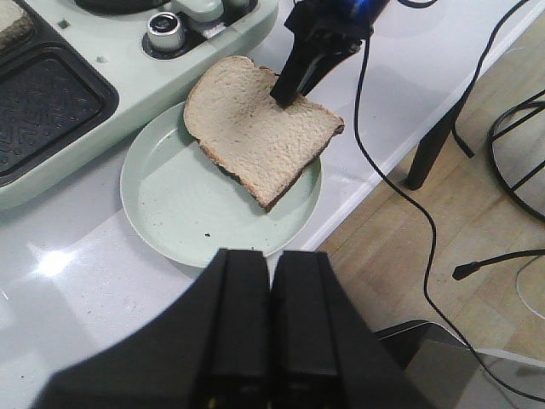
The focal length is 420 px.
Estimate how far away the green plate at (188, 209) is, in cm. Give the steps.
True span ≈ 17.4 cm
Edge pixels: (125, 160), (298, 231)
Apparent span = √((298 − 125)² + (231 − 160)²) = 187 px
Depth = focal length × true span ÷ apparent span = 420 × 17.4 ÷ 187 = 39.1 cm
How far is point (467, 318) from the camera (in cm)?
109.8
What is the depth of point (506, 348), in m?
1.067
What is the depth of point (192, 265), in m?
0.339
